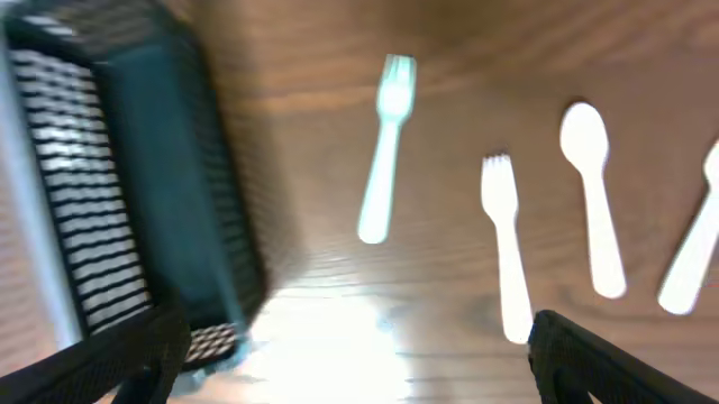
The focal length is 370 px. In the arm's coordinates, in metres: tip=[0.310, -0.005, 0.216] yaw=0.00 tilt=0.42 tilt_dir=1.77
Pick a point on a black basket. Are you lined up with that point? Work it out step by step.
Black basket: at (114, 93)
Spot straight below the gripper: (381, 236)
Offset right in the image ≈ -0.253 m
Offset up in the image ≈ 0.132 m
Image right, in the arm's axes = (cos(yaw), sin(yaw)) = (cos(0.00), sin(0.00)) = (1.000, 0.000)
Image up, in the arm's axes = (-sin(yaw), cos(yaw)) = (0.000, 1.000)
Move = offset right × image right + offset up × image up = -0.253 × (1.000, 0.000) + 0.132 × (0.000, 1.000) = (-0.253, 0.132) m
Target = tip + move = (0.310, -0.005) + (-0.253, 0.132) = (0.057, 0.127) m
Length of the move = √((-0.253)² + 0.132²) = 0.285 m
Lined up (within 0.02 m)? 0.285 ≥ 0.02, so no
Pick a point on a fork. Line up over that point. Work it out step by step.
Fork: at (396, 94)
Spot straight below the gripper: (381, 236)
Offset right in the image ≈ 0.013 m
Offset up in the image ≈ 0.123 m
Image right, in the arm's axes = (cos(yaw), sin(yaw)) = (cos(0.00), sin(0.00)) = (1.000, 0.000)
Image up, in the arm's axes = (-sin(yaw), cos(yaw)) = (0.000, 1.000)
Move = offset right × image right + offset up × image up = 0.013 × (1.000, 0.000) + 0.123 × (0.000, 1.000) = (0.013, 0.123) m
Target = tip + move = (0.310, -0.005) + (0.013, 0.123) = (0.323, 0.118) m
Length of the move = √(0.013² + 0.123²) = 0.124 m
Lined up before moving (within 0.02 m)? 0.124 ≥ 0.02, so no
